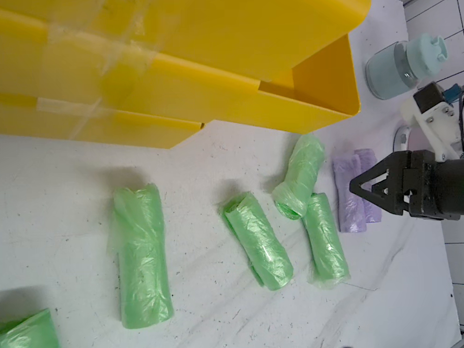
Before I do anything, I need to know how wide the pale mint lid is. Around 6.6 cm across.
